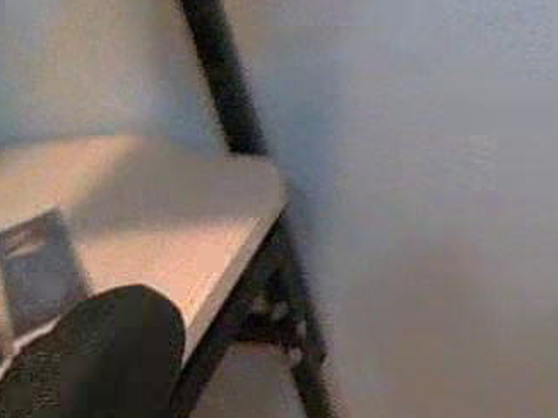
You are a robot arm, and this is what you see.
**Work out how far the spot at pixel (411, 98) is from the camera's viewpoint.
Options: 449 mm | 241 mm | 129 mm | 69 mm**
449 mm

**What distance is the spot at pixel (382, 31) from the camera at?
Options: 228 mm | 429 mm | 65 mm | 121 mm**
429 mm

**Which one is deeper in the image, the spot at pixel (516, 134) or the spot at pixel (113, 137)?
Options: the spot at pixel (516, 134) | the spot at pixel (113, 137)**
the spot at pixel (113, 137)

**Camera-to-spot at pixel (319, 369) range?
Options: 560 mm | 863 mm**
560 mm

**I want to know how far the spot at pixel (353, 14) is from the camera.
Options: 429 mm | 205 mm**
429 mm

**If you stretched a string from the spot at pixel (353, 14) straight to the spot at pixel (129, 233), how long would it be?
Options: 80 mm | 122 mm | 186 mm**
186 mm

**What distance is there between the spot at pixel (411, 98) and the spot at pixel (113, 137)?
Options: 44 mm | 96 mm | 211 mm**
211 mm

